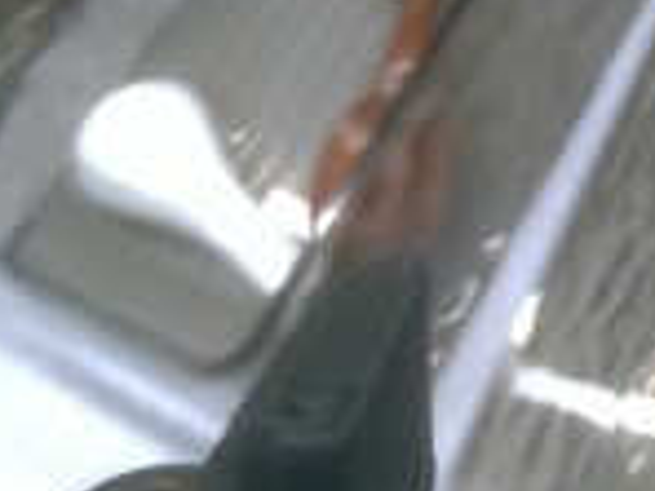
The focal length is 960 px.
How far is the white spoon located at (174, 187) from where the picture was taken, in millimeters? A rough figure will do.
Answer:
About 287 mm.
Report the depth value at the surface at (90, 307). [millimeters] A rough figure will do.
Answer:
Around 301 mm.
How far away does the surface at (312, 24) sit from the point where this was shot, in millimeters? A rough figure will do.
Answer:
I'd estimate 312 mm.
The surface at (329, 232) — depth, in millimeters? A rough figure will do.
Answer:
It's about 187 mm away.
